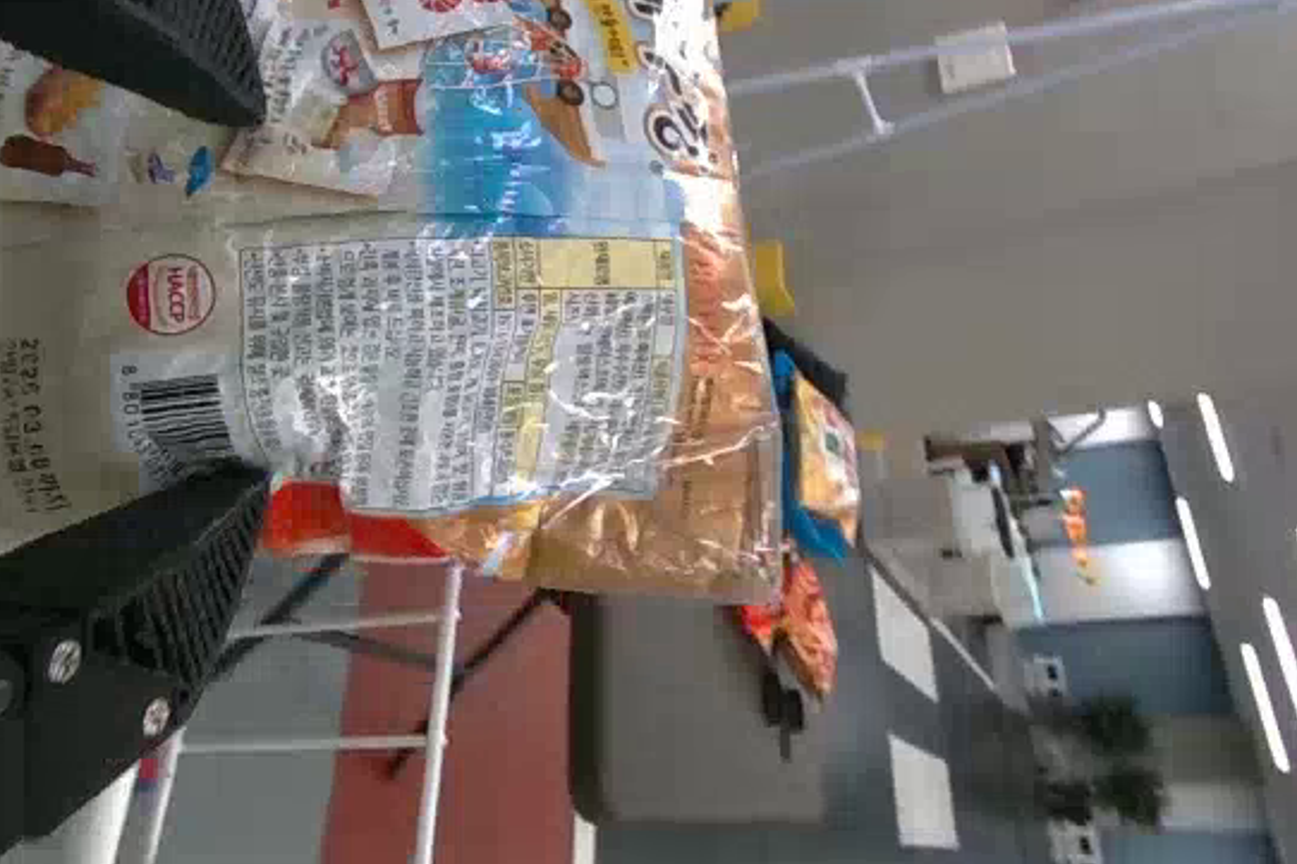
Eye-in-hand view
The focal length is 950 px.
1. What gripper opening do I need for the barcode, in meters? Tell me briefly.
0.013 m, roughly.
